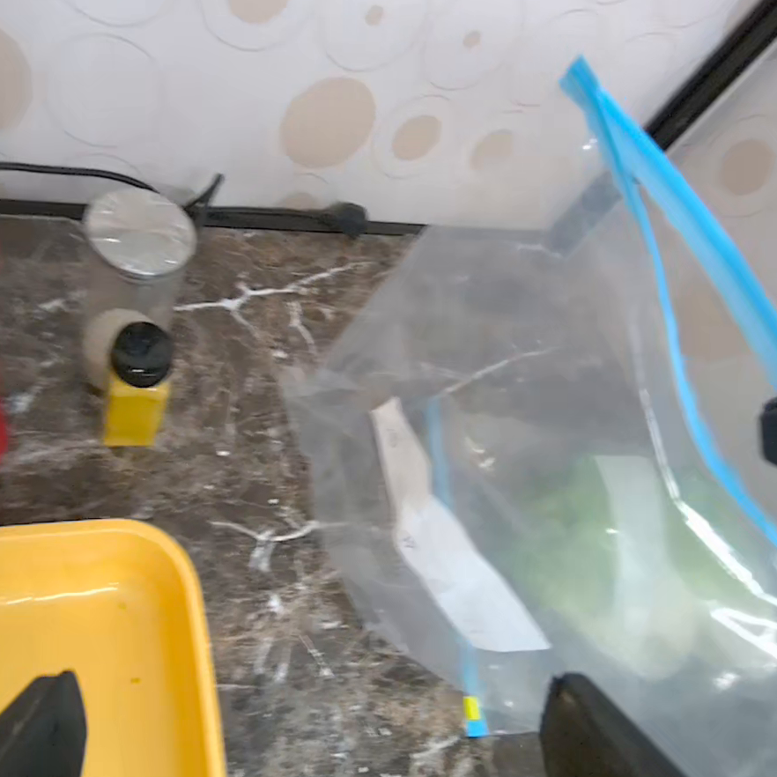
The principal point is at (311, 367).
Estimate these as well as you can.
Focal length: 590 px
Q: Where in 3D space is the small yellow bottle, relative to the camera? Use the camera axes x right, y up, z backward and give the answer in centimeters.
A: (-11.1, 0.9, -39.7)
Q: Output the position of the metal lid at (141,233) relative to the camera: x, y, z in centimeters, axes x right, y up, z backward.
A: (-10.8, 8.5, -38.5)
